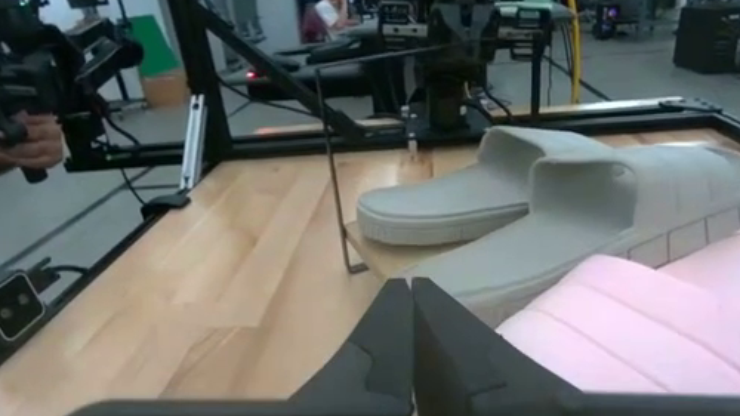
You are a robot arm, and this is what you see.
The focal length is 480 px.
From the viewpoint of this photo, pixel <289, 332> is 366 mm away.
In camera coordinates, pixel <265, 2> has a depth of 5137 mm.
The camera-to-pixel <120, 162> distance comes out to 800 mm.
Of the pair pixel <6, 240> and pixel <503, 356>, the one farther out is pixel <6, 240>.
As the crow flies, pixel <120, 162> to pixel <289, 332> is 588 mm.
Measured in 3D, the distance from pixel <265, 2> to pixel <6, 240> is 3550 mm.
